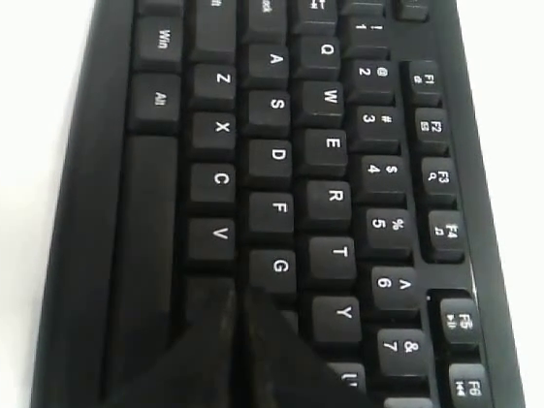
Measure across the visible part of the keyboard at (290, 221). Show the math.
Real size: about 14.2 cm
Endpoints: (58, 207), (494, 234)
Size in pixels = sqrt((494 - 58)^2 + (234 - 207)^2) = 437 px
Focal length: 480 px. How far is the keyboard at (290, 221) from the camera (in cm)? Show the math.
Distance = focal length * real size / size in pixels = 480 * 14.2 / 437 = 15.6 cm
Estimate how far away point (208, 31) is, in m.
0.171
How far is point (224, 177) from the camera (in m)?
0.155
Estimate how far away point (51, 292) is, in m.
0.146
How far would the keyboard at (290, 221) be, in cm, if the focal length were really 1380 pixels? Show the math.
Distance = focal length * real size / size in pixels = 1380 * 14.2 / 437 = 44.8 cm
